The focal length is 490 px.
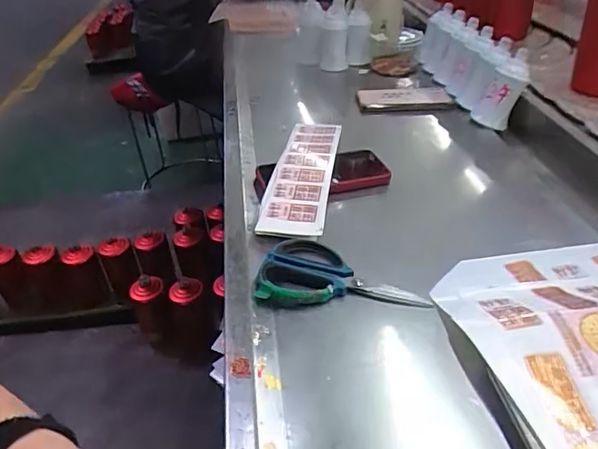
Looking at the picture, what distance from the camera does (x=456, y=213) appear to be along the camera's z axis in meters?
1.23

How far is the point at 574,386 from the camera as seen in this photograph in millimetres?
370

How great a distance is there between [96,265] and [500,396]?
3.775 feet

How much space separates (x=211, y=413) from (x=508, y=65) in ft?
3.09

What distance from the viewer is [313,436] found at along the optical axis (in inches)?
14.16

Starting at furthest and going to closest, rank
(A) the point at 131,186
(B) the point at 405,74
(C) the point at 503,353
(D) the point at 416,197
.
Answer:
(A) the point at 131,186 → (D) the point at 416,197 → (B) the point at 405,74 → (C) the point at 503,353

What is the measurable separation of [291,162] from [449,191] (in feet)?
2.08

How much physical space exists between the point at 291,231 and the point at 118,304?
932 mm

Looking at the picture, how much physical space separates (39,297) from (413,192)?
102.9cm

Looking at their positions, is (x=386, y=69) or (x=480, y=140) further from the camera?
(x=386, y=69)

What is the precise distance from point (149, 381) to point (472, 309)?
967mm

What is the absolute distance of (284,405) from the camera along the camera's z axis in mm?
380

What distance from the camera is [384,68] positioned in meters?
1.05

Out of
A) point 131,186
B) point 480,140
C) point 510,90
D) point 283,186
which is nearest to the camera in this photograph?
point 283,186

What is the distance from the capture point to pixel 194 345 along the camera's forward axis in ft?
3.88

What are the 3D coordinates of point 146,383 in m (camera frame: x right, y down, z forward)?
(-0.372, 0.389, 1.198)

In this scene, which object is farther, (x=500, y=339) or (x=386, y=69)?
(x=386, y=69)

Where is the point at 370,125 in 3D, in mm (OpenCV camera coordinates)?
(148, -204, 1011)

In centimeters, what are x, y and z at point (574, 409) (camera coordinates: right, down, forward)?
(20.0, 13.4, 35.7)

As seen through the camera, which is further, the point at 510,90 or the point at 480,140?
the point at 480,140

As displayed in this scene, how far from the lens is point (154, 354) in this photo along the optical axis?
120.9cm

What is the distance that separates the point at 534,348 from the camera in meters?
0.39

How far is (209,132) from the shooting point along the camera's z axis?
2.04m
